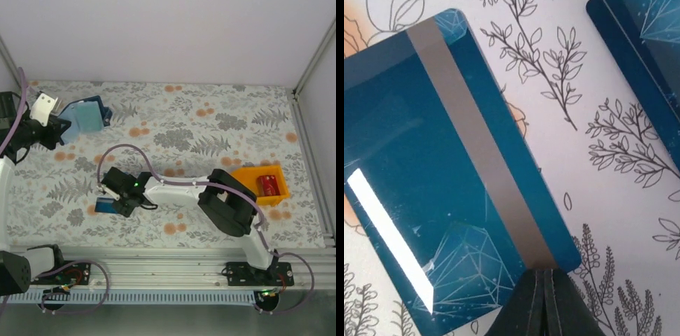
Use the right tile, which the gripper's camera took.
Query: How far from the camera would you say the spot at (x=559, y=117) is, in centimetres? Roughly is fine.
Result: 10 centimetres
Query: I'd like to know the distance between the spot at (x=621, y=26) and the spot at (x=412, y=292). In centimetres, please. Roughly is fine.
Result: 10 centimetres
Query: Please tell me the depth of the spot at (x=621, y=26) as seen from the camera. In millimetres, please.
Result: 93 millimetres
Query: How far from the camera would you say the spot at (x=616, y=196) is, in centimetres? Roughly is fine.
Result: 9 centimetres
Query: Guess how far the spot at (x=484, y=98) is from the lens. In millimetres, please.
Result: 96 millimetres
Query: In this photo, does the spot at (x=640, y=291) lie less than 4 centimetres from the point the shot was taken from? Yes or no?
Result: no
